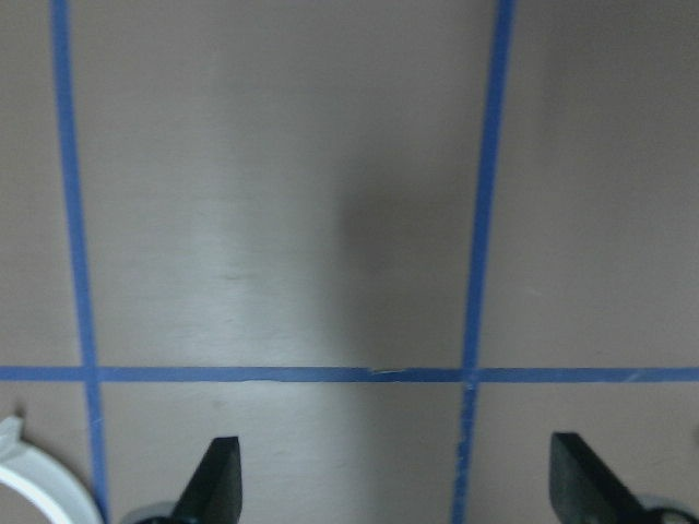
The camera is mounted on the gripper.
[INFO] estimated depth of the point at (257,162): 27.0 cm.
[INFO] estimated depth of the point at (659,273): 28.7 cm.
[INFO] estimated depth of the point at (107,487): 29.9 cm.
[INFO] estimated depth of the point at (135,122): 26.5 cm.
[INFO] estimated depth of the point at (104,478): 29.8 cm.
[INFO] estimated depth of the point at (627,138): 27.3 cm.
